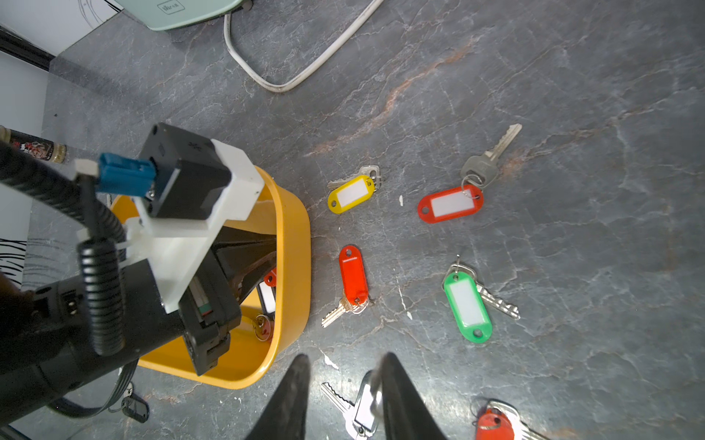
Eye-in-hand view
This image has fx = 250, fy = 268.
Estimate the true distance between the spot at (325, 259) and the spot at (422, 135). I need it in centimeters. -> 13.7 cm.
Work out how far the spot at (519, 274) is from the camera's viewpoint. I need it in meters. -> 0.177 m.
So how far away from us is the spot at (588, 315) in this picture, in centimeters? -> 16.0 cm.
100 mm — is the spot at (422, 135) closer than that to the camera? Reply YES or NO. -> NO.
